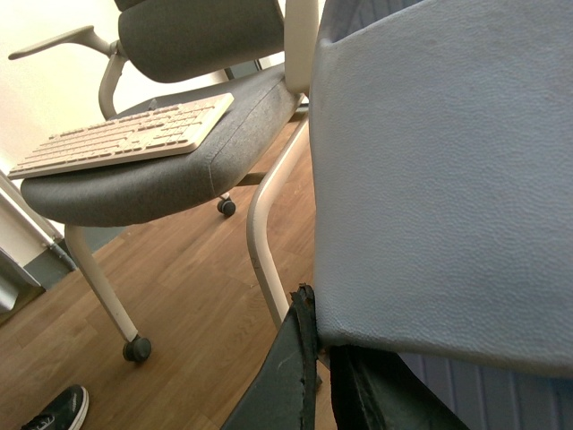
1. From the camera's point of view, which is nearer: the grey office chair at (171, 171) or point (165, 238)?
Of the grey office chair at (171, 171) and point (165, 238), the lower depth value goes to the grey office chair at (171, 171).
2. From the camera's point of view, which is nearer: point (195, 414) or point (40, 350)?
Of point (195, 414) and point (40, 350), the lower depth value goes to point (195, 414).
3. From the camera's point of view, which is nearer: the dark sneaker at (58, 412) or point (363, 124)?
Of the dark sneaker at (58, 412) and point (363, 124), the lower depth value goes to point (363, 124).
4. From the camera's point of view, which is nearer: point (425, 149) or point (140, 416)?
Of point (425, 149) and point (140, 416), the lower depth value goes to point (425, 149).
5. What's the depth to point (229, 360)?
In camera coordinates, point (229, 360) has a depth of 77.5 cm.
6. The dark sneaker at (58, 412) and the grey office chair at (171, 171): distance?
The Euclidean distance from the dark sneaker at (58, 412) to the grey office chair at (171, 171) measures 65.9 cm.
